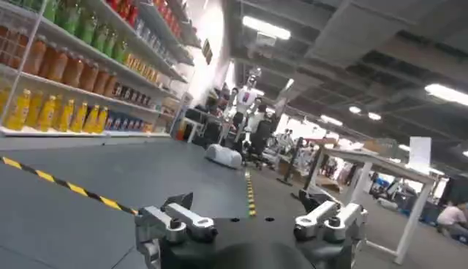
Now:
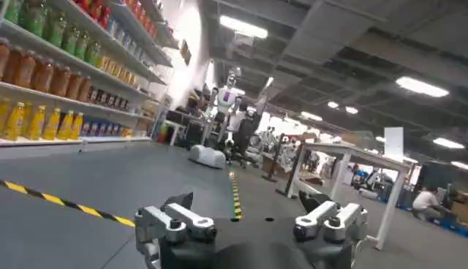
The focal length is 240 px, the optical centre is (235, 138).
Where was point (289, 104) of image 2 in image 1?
[309, 107]
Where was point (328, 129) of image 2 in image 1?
[348, 134]
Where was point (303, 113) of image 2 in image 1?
[322, 117]
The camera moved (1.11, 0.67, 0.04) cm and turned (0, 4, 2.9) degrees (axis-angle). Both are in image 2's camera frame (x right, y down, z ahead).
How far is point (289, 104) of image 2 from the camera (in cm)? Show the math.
Same point in image 1: (309, 107)
Lens distortion: small
Without the rotation = (309, 107) rotated by (0, -4, -2.9) degrees = (289, 104)
Parallax in x = 289 - 289 = 0 px, too small to triangulate
Depth by eye: about 631.4 cm
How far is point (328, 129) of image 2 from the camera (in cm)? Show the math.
Same point in image 1: (348, 134)
Lens distortion: small
Without the rotation = (348, 134) rotated by (0, -4, -2.9) degrees = (328, 129)
Parallax in x = 328 - 328 = 0 px, too small to triangulate
Depth by eye: about 618.7 cm
